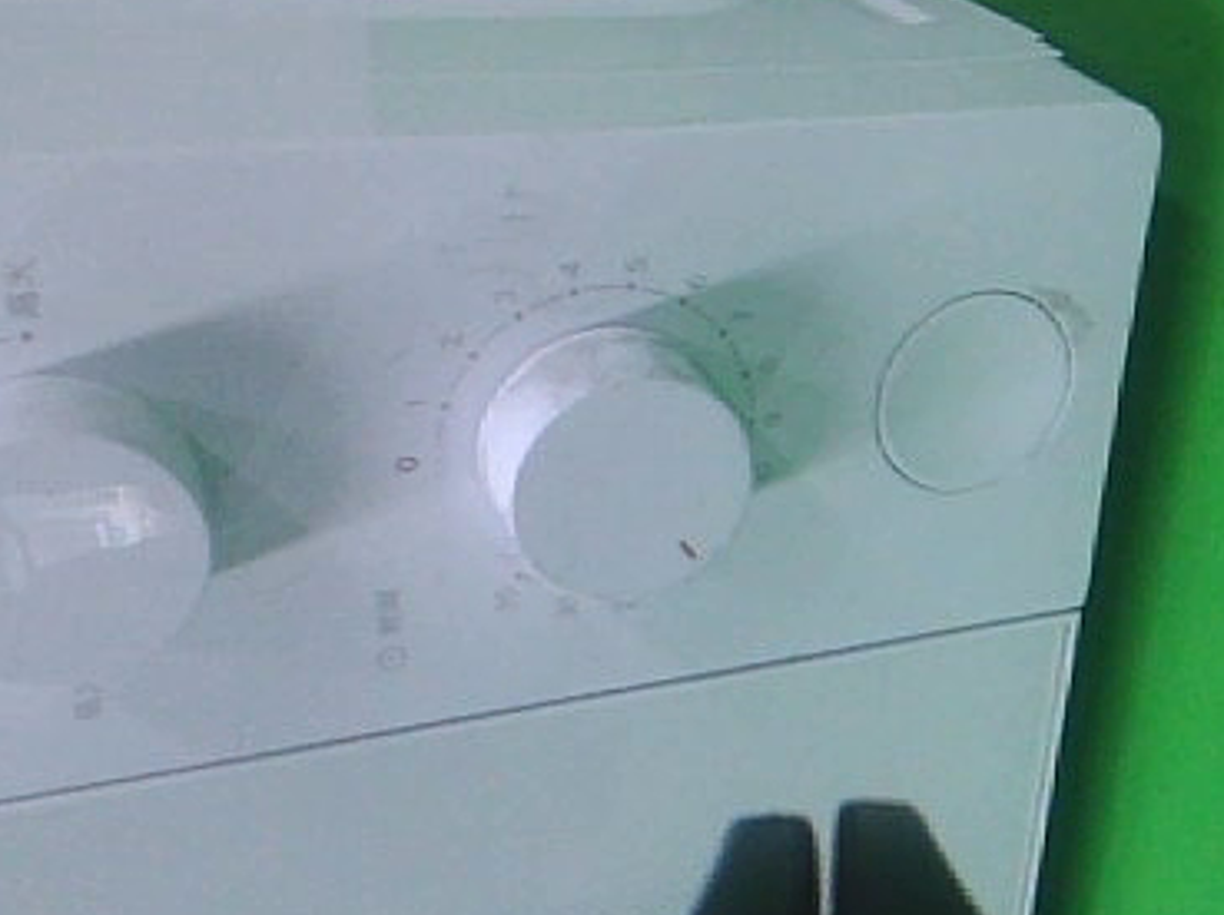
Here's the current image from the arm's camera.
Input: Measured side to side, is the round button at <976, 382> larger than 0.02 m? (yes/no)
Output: yes
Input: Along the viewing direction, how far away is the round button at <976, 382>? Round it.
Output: 10 in
